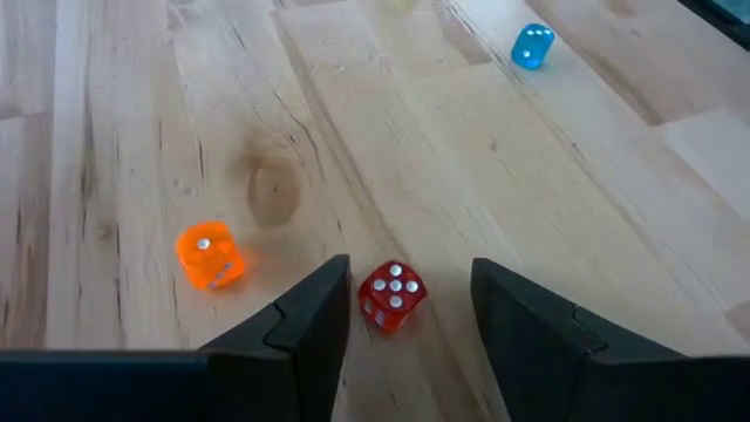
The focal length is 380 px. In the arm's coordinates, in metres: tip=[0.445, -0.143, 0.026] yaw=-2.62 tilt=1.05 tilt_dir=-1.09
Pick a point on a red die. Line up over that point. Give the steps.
Red die: pixel (390, 297)
Where the gripper would land: (412, 280)
Error right in the picture ≈ -0.007 m
Error up in the picture ≈ -0.009 m
Picture right, in the arm's axes = (cos(yaw), sin(yaw)) = (cos(-2.62), sin(-2.62)) = (-0.867, -0.498)
Picture up, in the arm's axes = (-sin(yaw), cos(yaw)) = (0.498, -0.867)
Move = error right * picture right + error up * picture up = -0.007 * (-0.867, -0.498) + (-0.009) * (0.498, -0.867) = (0.002, 0.011) m
Goal = tip + move = (0.445, -0.143) + (0.002, 0.011) = (0.447, -0.132) m
Length of the move = sqrt(0.002^2 + 0.011^2) = 0.011 m
Lined up already (within 0.02 m)? 0.011 < 0.02, so yes
